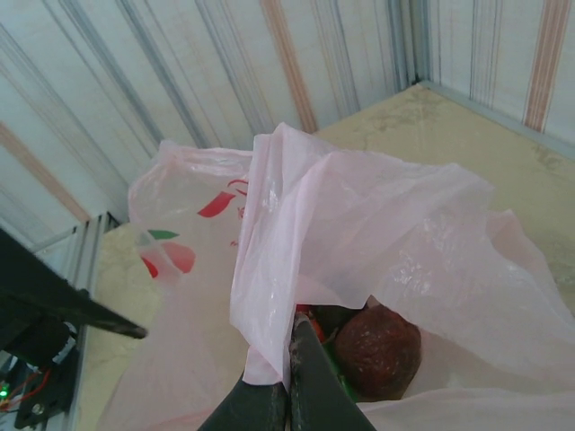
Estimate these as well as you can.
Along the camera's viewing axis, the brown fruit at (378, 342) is 12 in out.
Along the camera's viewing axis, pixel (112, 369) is 18 in out.
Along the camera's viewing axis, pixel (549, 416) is 10 in out.
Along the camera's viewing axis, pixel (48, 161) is 26 in out.
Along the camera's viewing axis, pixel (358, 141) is 25 in out.
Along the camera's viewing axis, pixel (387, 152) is 23 in out.
